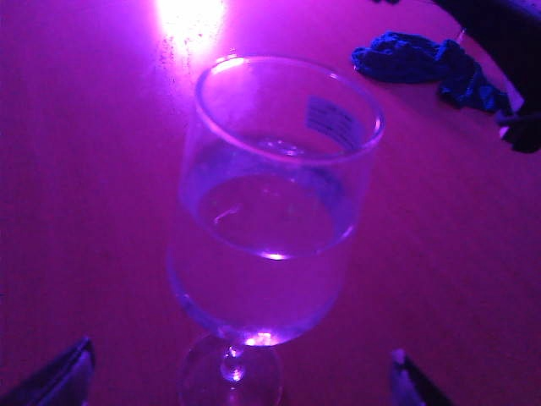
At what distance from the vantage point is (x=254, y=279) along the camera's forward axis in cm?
13.2

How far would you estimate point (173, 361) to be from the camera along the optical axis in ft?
0.89

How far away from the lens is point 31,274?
29.7cm

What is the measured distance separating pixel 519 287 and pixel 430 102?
33.0cm

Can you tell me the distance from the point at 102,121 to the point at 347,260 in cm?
31.3

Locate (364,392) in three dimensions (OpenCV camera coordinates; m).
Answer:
(0.063, 0.136, 0.279)

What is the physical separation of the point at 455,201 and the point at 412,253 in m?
0.11

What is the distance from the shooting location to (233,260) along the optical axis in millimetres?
129

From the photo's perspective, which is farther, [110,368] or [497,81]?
[497,81]

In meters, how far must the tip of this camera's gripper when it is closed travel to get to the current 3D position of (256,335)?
0.05

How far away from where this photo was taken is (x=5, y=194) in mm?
344

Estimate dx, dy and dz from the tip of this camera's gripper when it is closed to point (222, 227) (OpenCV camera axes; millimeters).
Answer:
(-9, -30, 30)

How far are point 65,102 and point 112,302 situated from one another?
10.75 inches

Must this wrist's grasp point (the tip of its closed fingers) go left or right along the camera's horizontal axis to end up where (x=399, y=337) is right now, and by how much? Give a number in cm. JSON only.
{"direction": "right", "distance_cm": 10.8}

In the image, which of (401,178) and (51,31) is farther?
(51,31)

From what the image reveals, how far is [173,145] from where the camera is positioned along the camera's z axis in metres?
0.43

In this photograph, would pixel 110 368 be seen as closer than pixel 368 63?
Yes

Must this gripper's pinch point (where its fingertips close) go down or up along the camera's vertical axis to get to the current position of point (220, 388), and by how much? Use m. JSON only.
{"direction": "down", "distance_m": 0.088}

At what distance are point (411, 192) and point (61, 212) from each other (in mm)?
360

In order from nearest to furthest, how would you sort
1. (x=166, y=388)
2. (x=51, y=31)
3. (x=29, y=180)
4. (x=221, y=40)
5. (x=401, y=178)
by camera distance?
(x=166, y=388) → (x=29, y=180) → (x=401, y=178) → (x=51, y=31) → (x=221, y=40)

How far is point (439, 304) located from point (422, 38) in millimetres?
565

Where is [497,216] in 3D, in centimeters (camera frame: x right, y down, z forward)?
(25.0, 1.5, 43.9)

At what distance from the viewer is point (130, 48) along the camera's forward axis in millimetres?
555

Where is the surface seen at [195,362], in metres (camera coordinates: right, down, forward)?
(-0.058, 0.112, 0.273)

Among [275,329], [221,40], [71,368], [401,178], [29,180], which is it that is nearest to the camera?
[71,368]

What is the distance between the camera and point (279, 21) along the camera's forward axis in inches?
28.17

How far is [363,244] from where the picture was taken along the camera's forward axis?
376 mm
